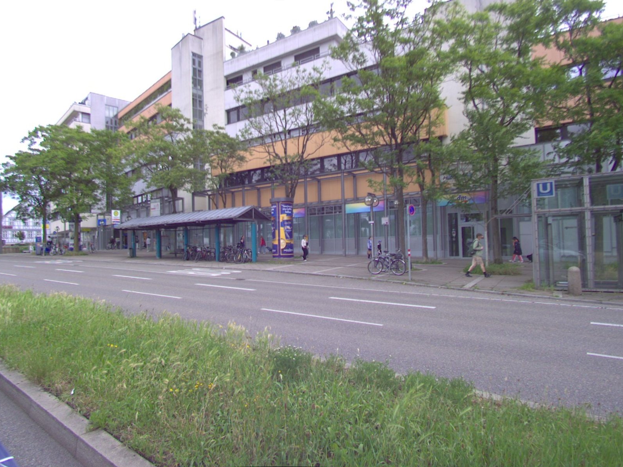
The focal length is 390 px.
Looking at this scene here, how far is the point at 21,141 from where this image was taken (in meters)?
34.7

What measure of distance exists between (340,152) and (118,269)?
19.3 m

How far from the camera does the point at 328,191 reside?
110ft

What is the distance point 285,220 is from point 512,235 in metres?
16.3

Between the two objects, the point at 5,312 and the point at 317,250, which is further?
the point at 317,250

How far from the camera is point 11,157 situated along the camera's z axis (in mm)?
37322

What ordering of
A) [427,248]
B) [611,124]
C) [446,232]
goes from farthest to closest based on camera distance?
[446,232] > [427,248] > [611,124]

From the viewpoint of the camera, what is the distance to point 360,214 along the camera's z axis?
32014 millimetres

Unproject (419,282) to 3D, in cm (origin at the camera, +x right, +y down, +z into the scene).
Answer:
(413, 184, 1529)

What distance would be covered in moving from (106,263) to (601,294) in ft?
97.2

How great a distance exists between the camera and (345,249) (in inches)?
1173

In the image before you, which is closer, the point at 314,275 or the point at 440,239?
the point at 314,275

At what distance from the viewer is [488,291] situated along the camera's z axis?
1300 cm

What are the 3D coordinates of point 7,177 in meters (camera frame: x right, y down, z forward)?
(-28.02, -5.01, 33.85)

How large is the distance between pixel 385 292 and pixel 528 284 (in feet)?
15.0

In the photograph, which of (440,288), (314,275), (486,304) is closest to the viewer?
(486,304)

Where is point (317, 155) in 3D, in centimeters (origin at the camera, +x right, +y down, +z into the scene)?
(45, -660, 3403)

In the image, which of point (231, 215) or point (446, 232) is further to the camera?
point (446, 232)

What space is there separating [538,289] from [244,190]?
2929cm

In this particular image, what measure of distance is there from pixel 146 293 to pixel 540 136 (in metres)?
31.3

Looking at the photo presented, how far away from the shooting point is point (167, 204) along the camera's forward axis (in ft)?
148

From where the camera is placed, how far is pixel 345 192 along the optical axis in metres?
32.6

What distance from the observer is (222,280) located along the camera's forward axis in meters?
17.1
